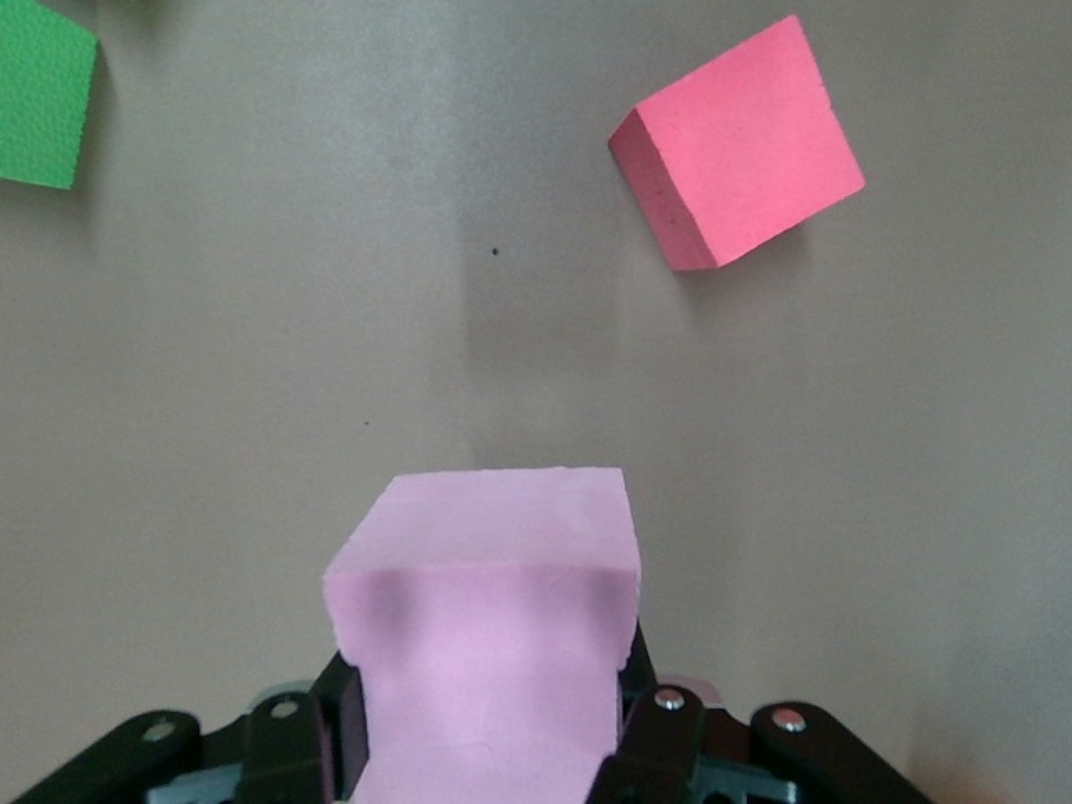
The camera sees the red cube at a depth of 214 millimetres.
The red cube measures 77 millimetres across.
